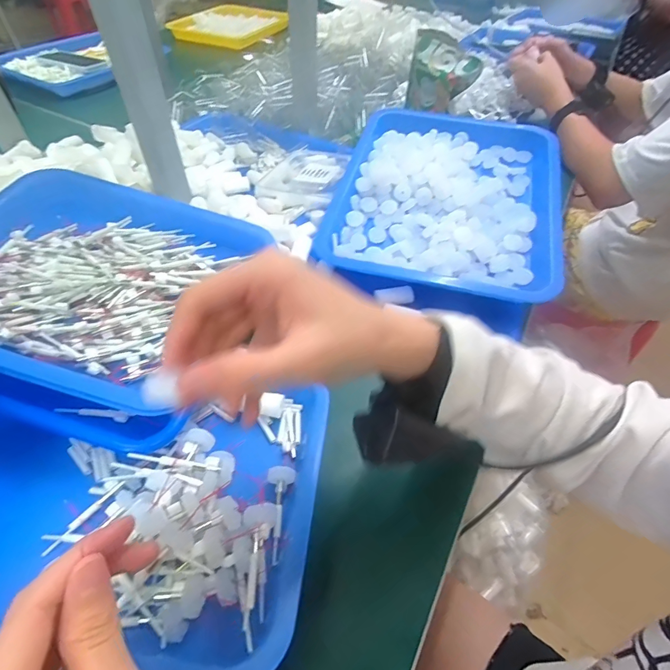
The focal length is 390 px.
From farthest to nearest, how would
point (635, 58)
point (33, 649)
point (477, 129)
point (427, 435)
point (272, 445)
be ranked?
point (635, 58) → point (477, 129) → point (272, 445) → point (427, 435) → point (33, 649)

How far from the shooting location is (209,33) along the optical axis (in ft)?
3.592

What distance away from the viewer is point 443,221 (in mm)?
468

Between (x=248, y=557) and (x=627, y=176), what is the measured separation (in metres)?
0.699

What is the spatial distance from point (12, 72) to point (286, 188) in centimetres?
73.6

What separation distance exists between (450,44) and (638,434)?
0.608m

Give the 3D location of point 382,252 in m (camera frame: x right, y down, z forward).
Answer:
(0.054, -0.094, 0.444)

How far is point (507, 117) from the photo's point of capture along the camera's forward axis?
0.736 m

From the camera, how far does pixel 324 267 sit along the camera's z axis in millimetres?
426

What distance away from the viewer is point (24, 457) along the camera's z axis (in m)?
0.323

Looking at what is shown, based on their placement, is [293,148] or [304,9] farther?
[293,148]

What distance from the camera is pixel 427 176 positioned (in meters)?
0.491

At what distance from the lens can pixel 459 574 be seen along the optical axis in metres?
0.625

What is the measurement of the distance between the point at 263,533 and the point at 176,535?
0.053 m

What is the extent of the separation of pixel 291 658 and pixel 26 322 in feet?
1.075

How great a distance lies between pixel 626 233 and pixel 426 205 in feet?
1.830

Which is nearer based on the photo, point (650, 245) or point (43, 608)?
point (43, 608)

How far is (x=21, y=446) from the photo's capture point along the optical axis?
1.058 ft

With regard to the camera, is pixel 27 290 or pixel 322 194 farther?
pixel 322 194

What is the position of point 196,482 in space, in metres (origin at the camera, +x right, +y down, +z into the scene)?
(-0.095, 0.101, 0.267)

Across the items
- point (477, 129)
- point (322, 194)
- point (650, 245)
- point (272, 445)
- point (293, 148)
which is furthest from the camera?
point (650, 245)

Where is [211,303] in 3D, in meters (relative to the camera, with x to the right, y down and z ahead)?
(-0.057, -0.015, 0.181)

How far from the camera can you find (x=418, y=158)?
515 millimetres
